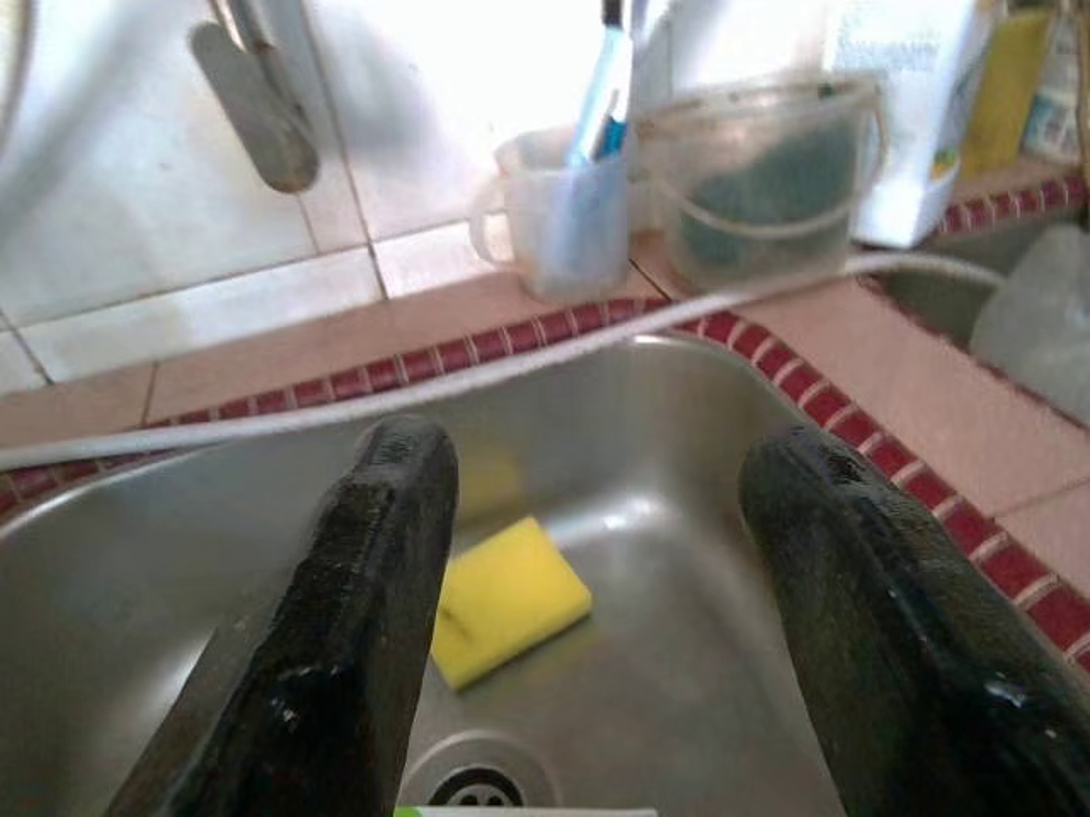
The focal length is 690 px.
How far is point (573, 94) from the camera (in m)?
0.382
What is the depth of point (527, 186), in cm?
35.1
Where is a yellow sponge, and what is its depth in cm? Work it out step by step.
Position in the image: (506, 596)
Edge pixels: (468, 550), (526, 650)
Size in the image = sqrt((526 - 468)^2 + (650 - 550)^2) = 116 px
True size: about 6.8 cm
Depth = focal length * true size / size in the image = 690 * 6.8 / 116 = 40.4 cm
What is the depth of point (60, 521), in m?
0.315
